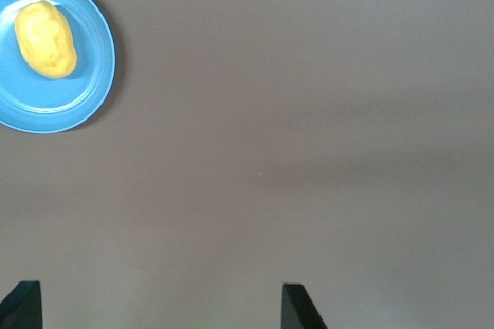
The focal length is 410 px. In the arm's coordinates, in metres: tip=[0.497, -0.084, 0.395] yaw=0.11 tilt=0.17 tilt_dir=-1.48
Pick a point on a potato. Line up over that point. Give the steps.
Potato: pixel (40, 25)
Where the gripper would land: (182, 103)
Offset right in the picture ≈ -0.160 m
Offset up in the picture ≈ 0.102 m
Picture right, in the arm's axes = (cos(yaw), sin(yaw)) = (cos(0.11), sin(0.11)) = (0.994, 0.110)
Picture up, in the arm's axes = (-sin(yaw), cos(yaw)) = (-0.110, 0.994)
Move = offset right × picture right + offset up × picture up = -0.160 × (0.994, 0.110) + 0.102 × (-0.110, 0.994) = (-0.170, 0.084) m
New position = tip + move = (0.497, -0.084) + (-0.170, 0.084) = (0.327, 0.000) m
Distance to move = √((-0.170)² + 0.084²) = 0.190 m
Lined up before the move (within 0.02 m)? 0.190 ≥ 0.02, so no
